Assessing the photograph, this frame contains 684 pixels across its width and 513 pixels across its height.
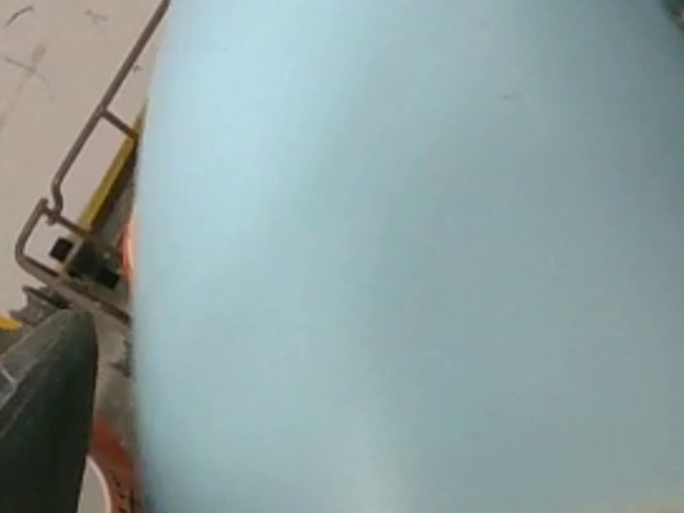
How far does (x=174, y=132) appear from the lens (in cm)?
11.9

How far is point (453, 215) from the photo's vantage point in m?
0.093

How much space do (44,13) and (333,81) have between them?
0.510 m

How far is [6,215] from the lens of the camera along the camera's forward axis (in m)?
0.546

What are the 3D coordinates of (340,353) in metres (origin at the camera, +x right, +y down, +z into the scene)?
(0.000, 0.009, 0.091)

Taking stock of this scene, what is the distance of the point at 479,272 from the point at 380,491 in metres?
0.021

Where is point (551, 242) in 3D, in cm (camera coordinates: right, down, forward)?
(1.9, -0.1, 9.1)

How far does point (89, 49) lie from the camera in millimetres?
565

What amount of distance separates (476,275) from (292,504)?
1.03 inches

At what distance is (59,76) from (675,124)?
1.672 ft

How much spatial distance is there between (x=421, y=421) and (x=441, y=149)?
27mm

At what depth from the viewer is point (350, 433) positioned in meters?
0.087

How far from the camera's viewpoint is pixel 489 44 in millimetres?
103

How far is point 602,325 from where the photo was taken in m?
0.086

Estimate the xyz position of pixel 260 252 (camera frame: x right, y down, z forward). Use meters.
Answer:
(-0.008, 0.000, 0.100)

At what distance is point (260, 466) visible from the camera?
92mm

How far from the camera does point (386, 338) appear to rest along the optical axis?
89 millimetres
